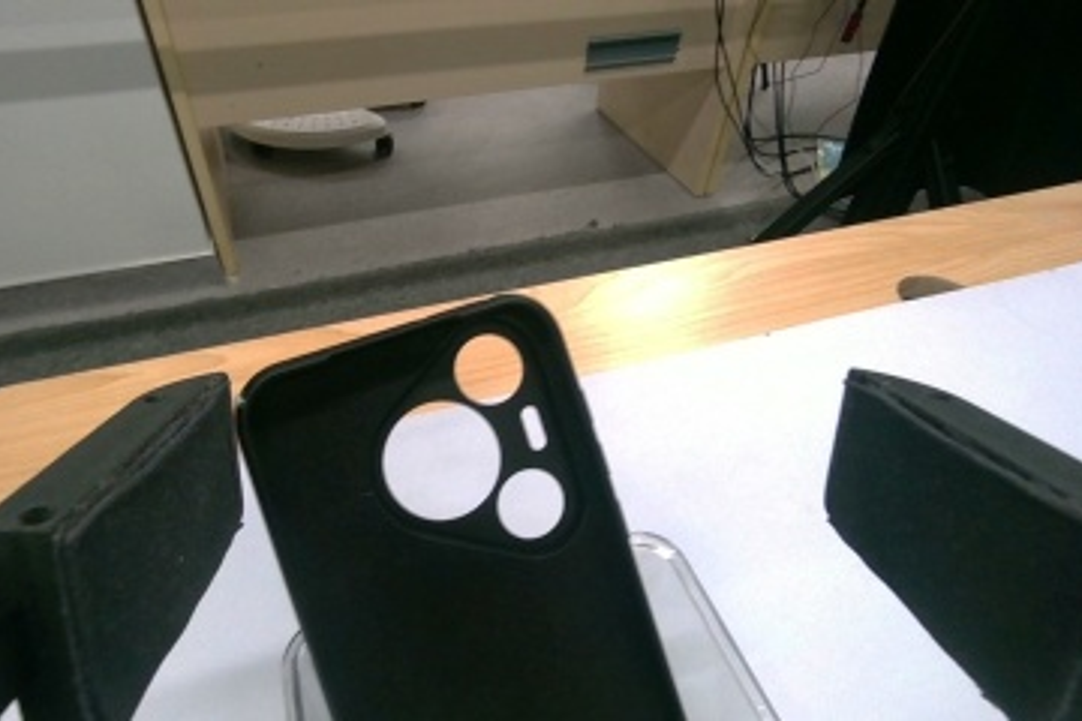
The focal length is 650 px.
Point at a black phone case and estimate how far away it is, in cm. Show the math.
Position in the image: (470, 623)
Edge pixels: (291, 598), (613, 499)
Size in pixels = sqrt((613 - 291)^2 + (598 - 499)^2) = 337 px
Real size: about 7.9 cm
Distance = focal length * real size / size in pixels = 650 * 7.9 / 337 = 15.2 cm
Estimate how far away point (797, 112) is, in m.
1.695
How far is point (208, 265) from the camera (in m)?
1.358
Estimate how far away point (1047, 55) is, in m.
1.104
